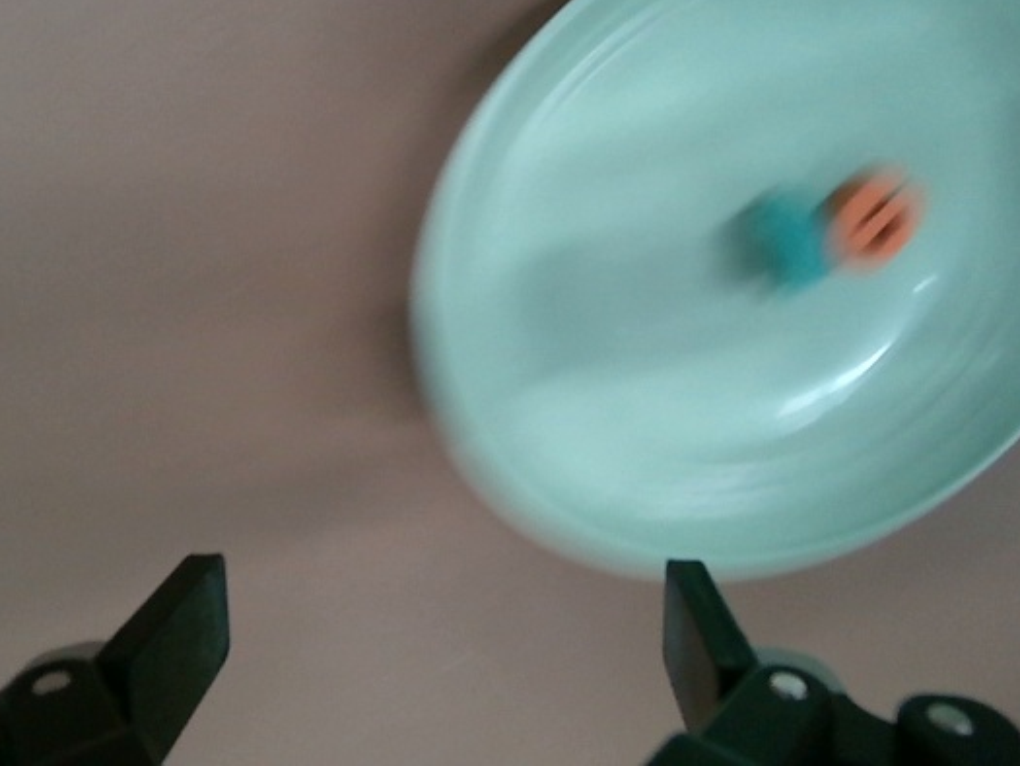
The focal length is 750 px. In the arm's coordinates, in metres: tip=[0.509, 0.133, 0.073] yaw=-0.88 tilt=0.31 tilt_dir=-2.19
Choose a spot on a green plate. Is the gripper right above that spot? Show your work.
Green plate: at (646, 405)
Spot straight below the gripper: (443, 390)
Gap right in the picture ≈ 0.064 m
Gap up in the picture ≈ -0.007 m
Picture right, in the arm's axes = (cos(yaw), sin(yaw)) = (cos(-0.88), sin(-0.88)) = (0.637, -0.771)
Picture up, in the arm's axes = (-sin(yaw), cos(yaw)) = (0.771, 0.637)
Move = gap right * picture right + gap up * picture up = 0.064 * (0.637, -0.771) + (-0.007) * (0.771, 0.637) = (0.035, -0.054) m
Goal = tip + move = (0.509, 0.133) + (0.035, -0.054) = (0.544, 0.079) m
Length of the move = sqrt(0.035^2 + (-0.054)^2) = 0.064 m
Lined up (within 0.02 m)? 0.064 >= 0.02, so no
